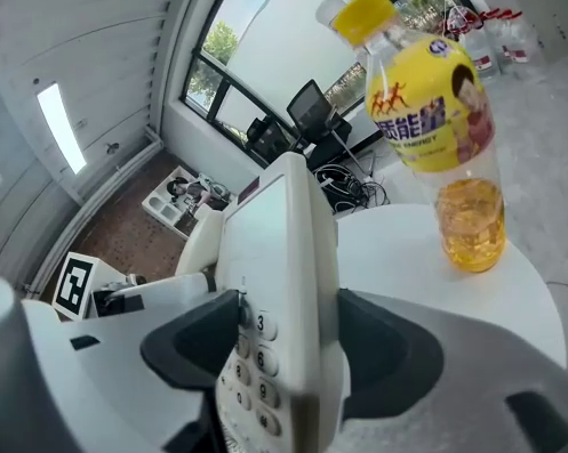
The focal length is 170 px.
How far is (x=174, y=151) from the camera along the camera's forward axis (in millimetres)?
3001

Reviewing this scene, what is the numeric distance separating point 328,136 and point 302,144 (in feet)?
2.435

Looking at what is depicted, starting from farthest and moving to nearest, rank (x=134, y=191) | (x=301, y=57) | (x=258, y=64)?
1. (x=134, y=191)
2. (x=258, y=64)
3. (x=301, y=57)

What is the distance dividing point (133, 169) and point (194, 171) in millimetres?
1215

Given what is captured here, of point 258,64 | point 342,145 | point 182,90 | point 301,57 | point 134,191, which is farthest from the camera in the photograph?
point 134,191

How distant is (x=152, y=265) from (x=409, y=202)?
344.3 cm

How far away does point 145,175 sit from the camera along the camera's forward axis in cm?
268.0

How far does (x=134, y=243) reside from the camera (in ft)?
7.764

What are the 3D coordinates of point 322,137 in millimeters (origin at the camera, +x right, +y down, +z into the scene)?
(424, -959, 1692)

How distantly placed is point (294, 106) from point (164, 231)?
2836 millimetres

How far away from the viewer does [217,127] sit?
2537mm

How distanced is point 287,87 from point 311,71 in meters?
0.370

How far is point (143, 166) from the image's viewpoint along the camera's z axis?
2.671m

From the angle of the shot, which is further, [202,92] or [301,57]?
[202,92]

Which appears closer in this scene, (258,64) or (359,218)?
(359,218)

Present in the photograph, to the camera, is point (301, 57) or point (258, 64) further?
point (258, 64)

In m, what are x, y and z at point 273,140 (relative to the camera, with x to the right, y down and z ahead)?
(-0.135, -1.109, 2.066)

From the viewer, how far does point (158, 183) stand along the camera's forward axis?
2.790m

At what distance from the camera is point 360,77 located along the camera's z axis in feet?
4.670

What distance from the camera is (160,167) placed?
2863mm

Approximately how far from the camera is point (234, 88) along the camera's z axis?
1.951 metres

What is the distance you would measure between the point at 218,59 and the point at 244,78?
1.554ft

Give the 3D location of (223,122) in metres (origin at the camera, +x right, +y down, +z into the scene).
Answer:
(-1.038, -1.746, 2.523)
